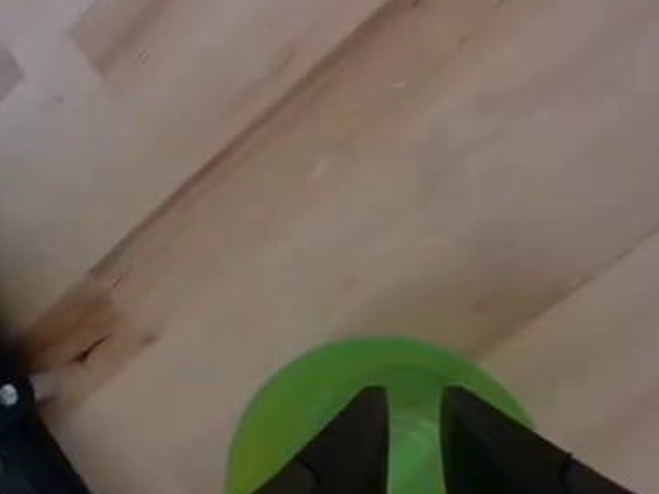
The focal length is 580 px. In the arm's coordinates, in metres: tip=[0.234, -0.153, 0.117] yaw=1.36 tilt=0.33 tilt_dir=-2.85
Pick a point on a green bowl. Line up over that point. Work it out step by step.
Green bowl: pixel (404, 365)
Going straight down, the gripper lands at: (445, 343)
Offset right in the image ~ -0.017 m
Offset up in the image ~ -0.010 m
Image right, in the arm's axes = (cos(yaw), sin(yaw)) = (cos(1.36), sin(1.36)) = (0.209, 0.978)
Image up, in the arm's axes = (-sin(yaw), cos(yaw)) = (-0.978, 0.209)
Move = offset right * image right + offset up * image up = -0.017 * (0.209, 0.978) + (-0.010) * (-0.978, 0.209) = (0.006, -0.019) m
Target = tip + move = (0.234, -0.153) + (0.006, -0.019) = (0.240, -0.172) m
Distance to move = sqrt(0.006**2 + (-0.019)**2) = 0.01992 m
Lined up before the move (within 0.02 m)? 0.01992 < 0.02, so yes
